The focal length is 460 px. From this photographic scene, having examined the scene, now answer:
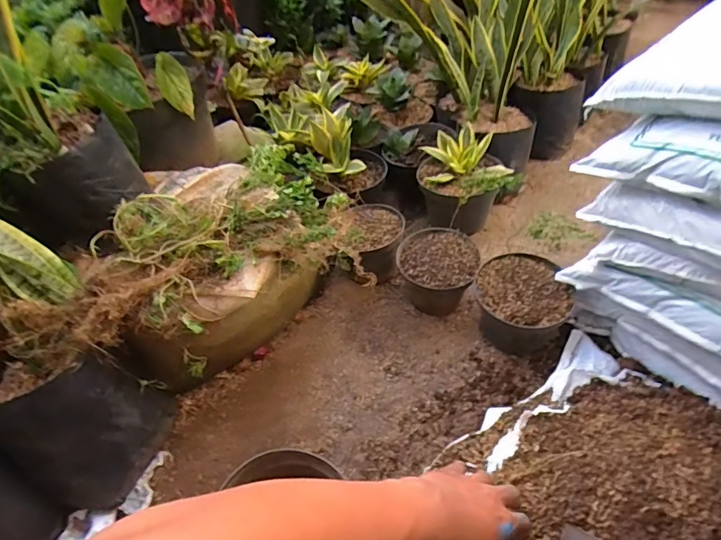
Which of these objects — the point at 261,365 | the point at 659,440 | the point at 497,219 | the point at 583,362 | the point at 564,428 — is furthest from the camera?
the point at 497,219

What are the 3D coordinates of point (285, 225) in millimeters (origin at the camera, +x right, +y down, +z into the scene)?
(-117, -69, 719)

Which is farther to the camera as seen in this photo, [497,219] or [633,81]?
[497,219]

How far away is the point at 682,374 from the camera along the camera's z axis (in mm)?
684

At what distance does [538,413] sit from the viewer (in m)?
0.63

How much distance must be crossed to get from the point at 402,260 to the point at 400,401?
0.24 meters

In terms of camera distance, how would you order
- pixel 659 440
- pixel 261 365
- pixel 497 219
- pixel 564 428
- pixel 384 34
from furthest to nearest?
1. pixel 384 34
2. pixel 497 219
3. pixel 261 365
4. pixel 564 428
5. pixel 659 440

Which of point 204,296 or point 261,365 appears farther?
point 261,365

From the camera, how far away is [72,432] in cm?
60.4

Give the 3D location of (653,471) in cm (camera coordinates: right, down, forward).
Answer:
(31.2, 21.4, 49.0)

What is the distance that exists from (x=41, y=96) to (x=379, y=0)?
0.56 m

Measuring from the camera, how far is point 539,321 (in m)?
0.71

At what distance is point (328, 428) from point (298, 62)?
114.6cm

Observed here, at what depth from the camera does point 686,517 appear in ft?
1.45

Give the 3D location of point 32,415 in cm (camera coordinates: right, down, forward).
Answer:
(-40.1, 17.8, 56.4)

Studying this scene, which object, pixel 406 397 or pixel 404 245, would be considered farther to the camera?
pixel 404 245

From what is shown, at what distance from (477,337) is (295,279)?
33.7 centimetres

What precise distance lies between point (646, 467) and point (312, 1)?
1.46 meters

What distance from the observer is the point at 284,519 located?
10.22 inches

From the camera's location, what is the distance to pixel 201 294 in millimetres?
647

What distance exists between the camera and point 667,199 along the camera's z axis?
58.1 cm

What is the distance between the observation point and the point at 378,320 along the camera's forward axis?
2.834 feet

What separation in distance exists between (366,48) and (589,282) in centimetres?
101.5
